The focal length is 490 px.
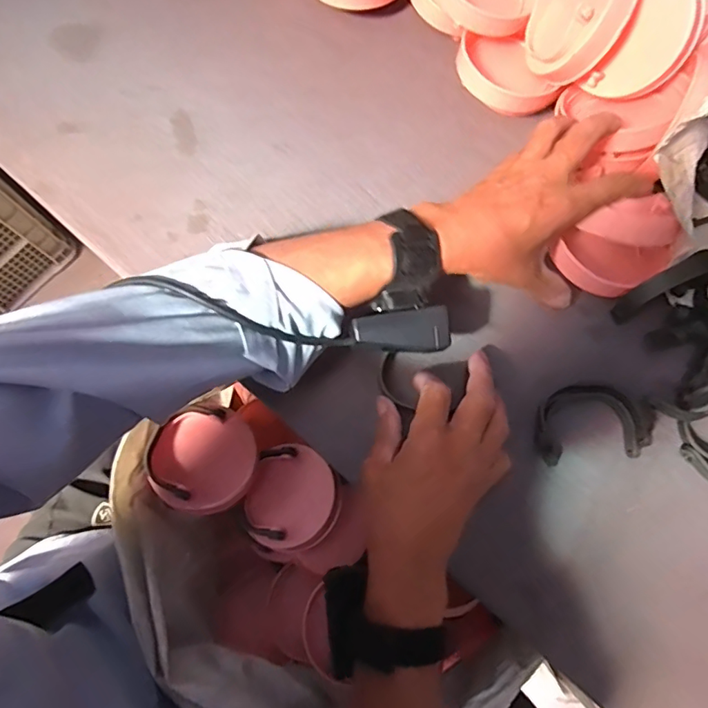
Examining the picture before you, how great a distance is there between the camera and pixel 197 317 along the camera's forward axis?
28.8 cm

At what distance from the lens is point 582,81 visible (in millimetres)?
416

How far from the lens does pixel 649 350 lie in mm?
410

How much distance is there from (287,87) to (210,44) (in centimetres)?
11.4

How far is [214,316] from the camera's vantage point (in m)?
0.294

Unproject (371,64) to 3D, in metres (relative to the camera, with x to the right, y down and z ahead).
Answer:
(0.018, -0.296, 0.505)

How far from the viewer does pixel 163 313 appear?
0.281 m

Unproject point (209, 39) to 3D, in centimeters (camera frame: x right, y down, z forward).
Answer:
(-15.5, -33.7, 52.9)

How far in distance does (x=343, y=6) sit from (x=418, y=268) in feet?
1.092

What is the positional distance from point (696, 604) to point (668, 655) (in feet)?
0.141

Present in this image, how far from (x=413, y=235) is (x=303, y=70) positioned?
0.943ft

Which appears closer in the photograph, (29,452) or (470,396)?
(29,452)

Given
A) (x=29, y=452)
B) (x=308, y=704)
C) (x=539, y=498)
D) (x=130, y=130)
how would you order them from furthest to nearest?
(x=130, y=130), (x=308, y=704), (x=539, y=498), (x=29, y=452)

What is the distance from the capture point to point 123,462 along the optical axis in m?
0.426

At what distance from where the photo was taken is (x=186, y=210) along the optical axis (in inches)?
17.35

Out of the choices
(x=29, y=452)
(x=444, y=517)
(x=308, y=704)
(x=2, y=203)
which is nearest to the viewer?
(x=29, y=452)

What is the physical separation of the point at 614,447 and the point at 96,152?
531 mm

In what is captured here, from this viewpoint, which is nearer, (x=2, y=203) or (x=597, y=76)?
(x=597, y=76)

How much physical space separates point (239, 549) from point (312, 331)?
0.318 meters

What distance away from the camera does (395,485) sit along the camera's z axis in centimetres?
33.2

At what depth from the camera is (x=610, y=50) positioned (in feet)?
1.269

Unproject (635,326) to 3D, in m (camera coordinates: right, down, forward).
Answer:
(0.237, -0.024, 0.416)
